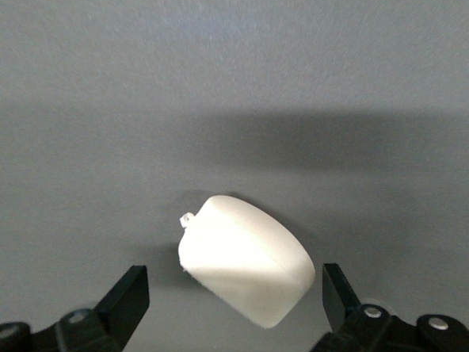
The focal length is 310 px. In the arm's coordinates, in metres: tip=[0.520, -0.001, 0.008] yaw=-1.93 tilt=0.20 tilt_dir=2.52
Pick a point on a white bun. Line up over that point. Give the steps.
White bun: at (246, 262)
Spot straight below the gripper: (236, 285)
Offset right in the image ≈ 0.008 m
Offset up in the image ≈ 0.028 m
Image right, in the arm's axes = (cos(yaw), sin(yaw)) = (cos(-1.93), sin(-1.93)) = (-0.352, -0.936)
Image up, in the arm's axes = (-sin(yaw), cos(yaw)) = (0.936, -0.352)
Move = offset right * image right + offset up * image up = 0.008 * (-0.352, -0.936) + 0.028 * (0.936, -0.352) = (0.023, -0.017) m
Goal = tip + move = (0.520, -0.001) + (0.023, -0.017) = (0.543, -0.018) m
Distance to move = sqrt(0.023^2 + (-0.017)^2) = 0.029 m
Lined up before moving (within 0.02 m)? 0.029 >= 0.02, so no
